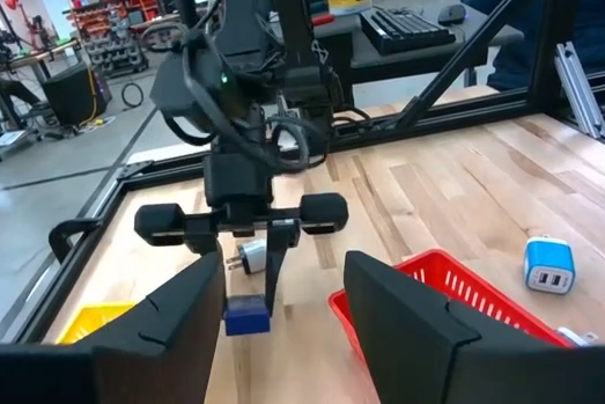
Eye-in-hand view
Q: How far should you strafe to line up with the yellow tray located at (95,315)? Tell me briefly.
A: Probably 0.161 metres to the left.
Q: distance camera the yellow tray located at (95,315)
Tell me briefly.
A: Somewhere near 0.358 metres.
Q: From fingertips to the red tray located at (432,266), what's the distance? Tell me briefly.
A: roughly 0.258 metres
Q: Give me the fingertip distance to the navy block located at (244,315). Answer in a sentence.
A: The navy block located at (244,315) is 0.184 metres away.
